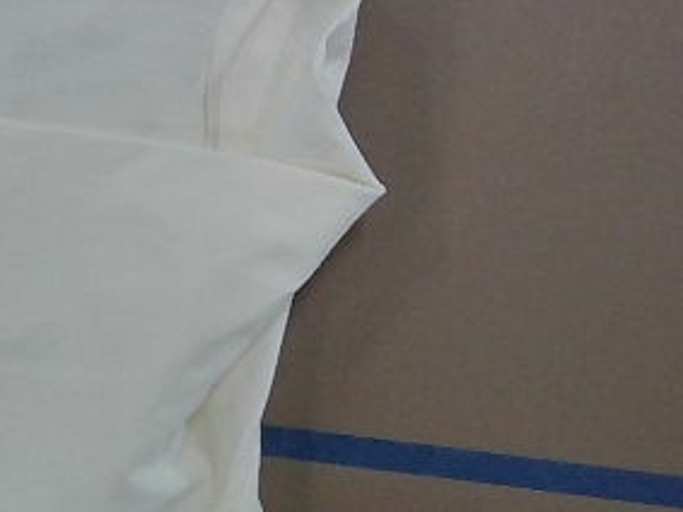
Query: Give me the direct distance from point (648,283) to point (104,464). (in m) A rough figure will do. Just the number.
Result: 0.18
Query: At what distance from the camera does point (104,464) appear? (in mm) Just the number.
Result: 357
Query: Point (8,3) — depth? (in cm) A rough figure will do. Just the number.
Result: 37
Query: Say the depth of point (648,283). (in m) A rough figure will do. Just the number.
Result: 0.36
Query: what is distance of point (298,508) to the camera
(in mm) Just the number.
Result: 359
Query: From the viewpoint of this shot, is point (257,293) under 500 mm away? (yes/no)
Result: Yes.
